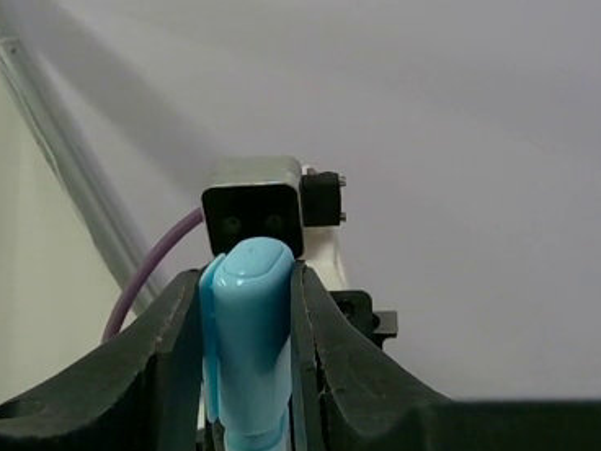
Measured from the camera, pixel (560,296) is 625 mm away.
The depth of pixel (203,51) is 678 mm.
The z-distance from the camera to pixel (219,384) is 141 mm.
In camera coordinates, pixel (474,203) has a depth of 625 mm.
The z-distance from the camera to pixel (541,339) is 646 mm.
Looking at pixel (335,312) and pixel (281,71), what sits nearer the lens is pixel (335,312).
